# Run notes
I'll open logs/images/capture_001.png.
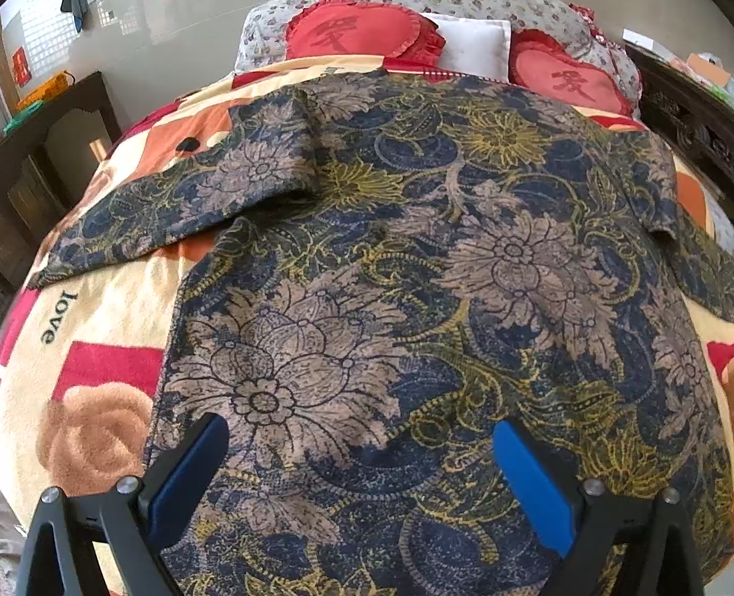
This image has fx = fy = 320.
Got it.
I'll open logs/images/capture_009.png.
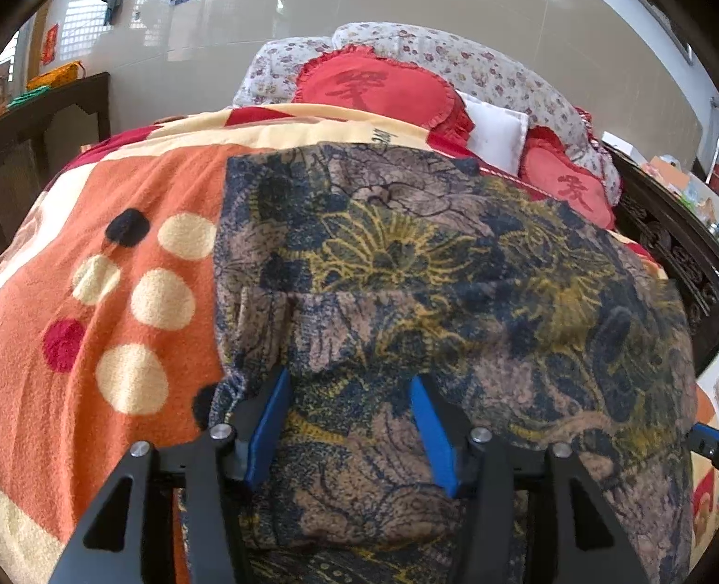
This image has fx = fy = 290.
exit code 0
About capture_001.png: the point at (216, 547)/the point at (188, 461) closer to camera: the point at (188, 461)
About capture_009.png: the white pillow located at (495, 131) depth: 0.59 m
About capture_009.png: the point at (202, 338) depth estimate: 0.11 m
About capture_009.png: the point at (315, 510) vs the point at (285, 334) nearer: the point at (315, 510)
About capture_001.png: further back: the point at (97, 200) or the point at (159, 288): the point at (97, 200)
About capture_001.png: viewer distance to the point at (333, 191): 0.27 m
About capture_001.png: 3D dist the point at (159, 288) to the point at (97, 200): 0.29 m
